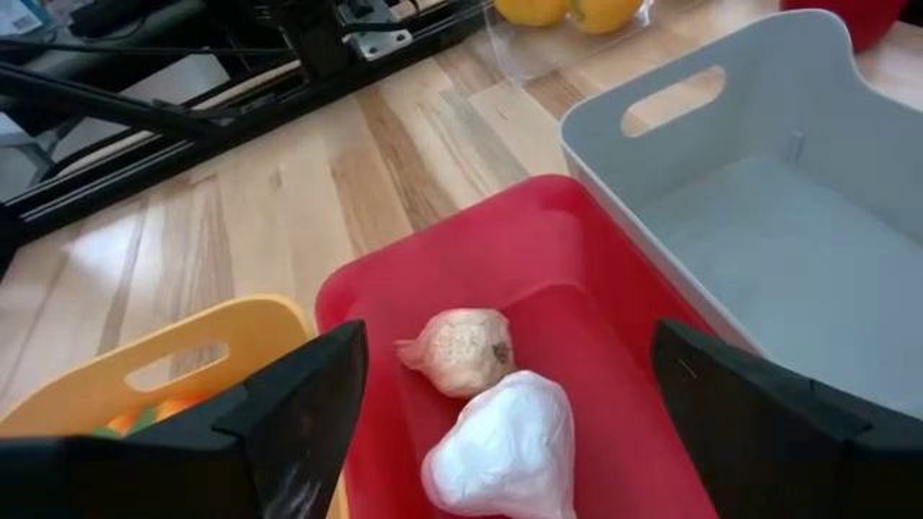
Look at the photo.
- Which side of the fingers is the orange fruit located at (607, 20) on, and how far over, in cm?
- right: 10.4 centimeters
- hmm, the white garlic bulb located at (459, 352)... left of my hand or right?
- left
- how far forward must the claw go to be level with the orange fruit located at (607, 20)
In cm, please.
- roughly 33.3 centimeters
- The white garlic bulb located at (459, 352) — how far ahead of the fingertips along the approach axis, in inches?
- roughly 3.0 inches
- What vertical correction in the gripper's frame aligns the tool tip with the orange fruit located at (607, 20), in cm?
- up: 10.8 centimeters
